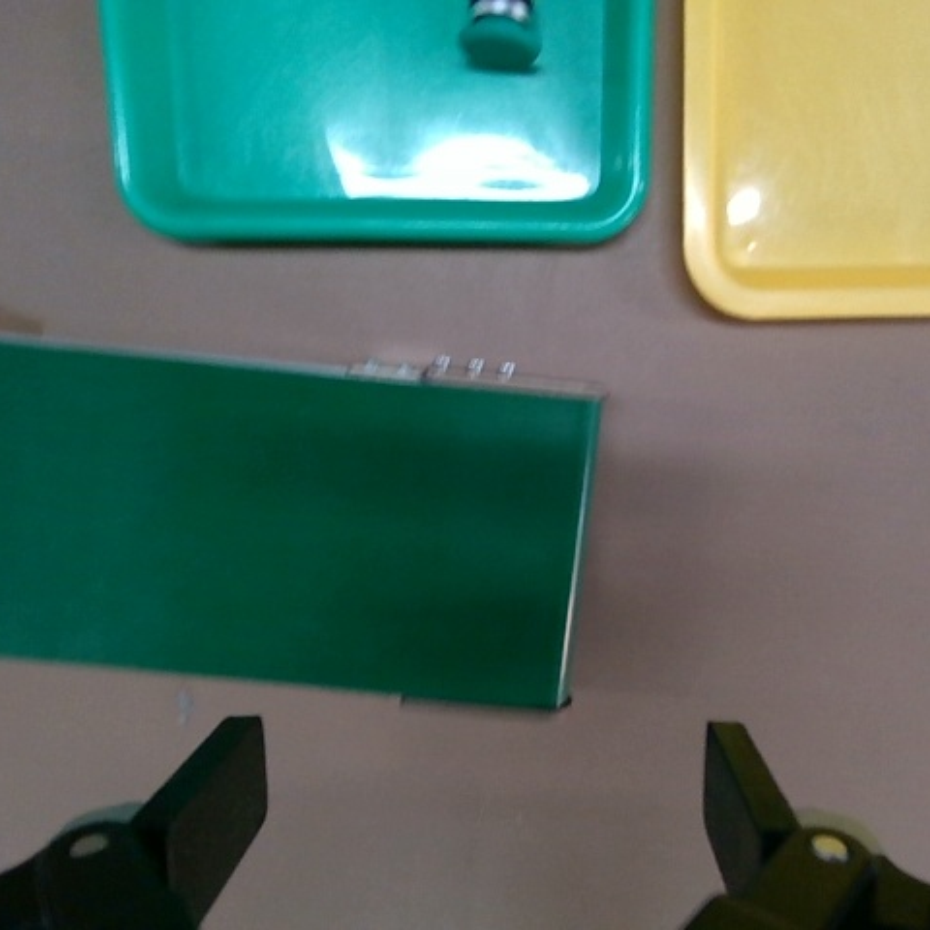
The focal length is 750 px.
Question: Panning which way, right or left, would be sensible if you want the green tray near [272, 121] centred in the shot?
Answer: left

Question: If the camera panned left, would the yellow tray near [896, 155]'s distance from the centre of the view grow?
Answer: yes

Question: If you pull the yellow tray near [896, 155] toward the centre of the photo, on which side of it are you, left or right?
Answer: left

